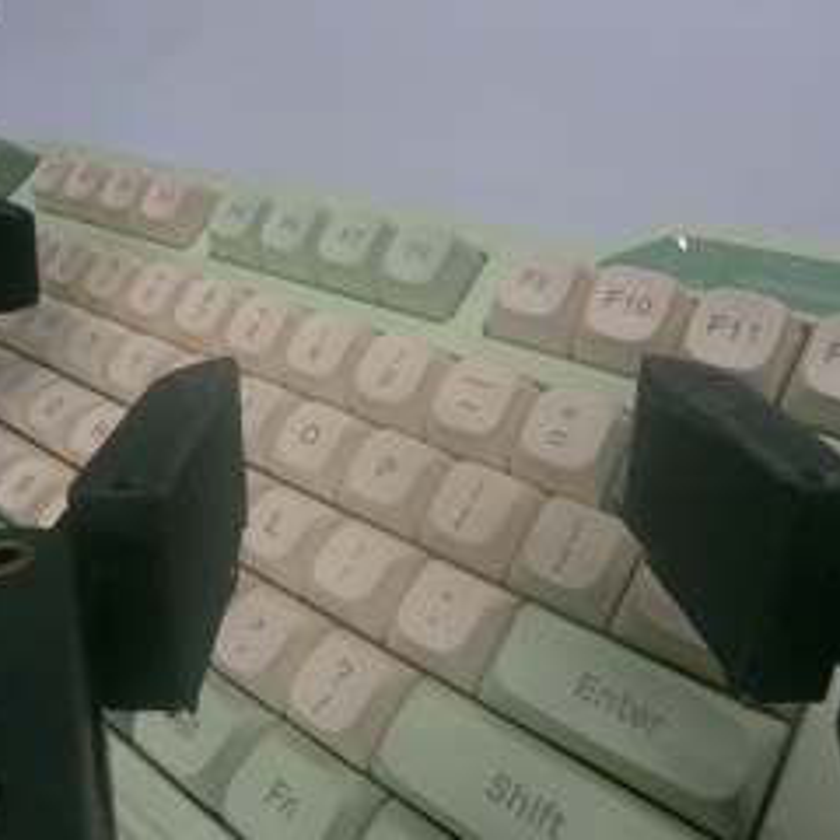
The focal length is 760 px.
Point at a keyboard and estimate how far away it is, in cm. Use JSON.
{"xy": [463, 687], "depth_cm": 12.1}
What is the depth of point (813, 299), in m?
0.132
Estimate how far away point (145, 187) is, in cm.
21.4
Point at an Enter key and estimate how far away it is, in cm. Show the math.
Pixel: (659, 729)
Edges: (608, 771), (662, 665)
Span in the image = sqrt((662 - 608)^2 + (771 - 665)^2) = 119 px
True span: about 1.6 cm
Depth = focal length * true span / span in the image = 760 * 1.6 / 119 = 10.2 cm
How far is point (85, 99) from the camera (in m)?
0.336
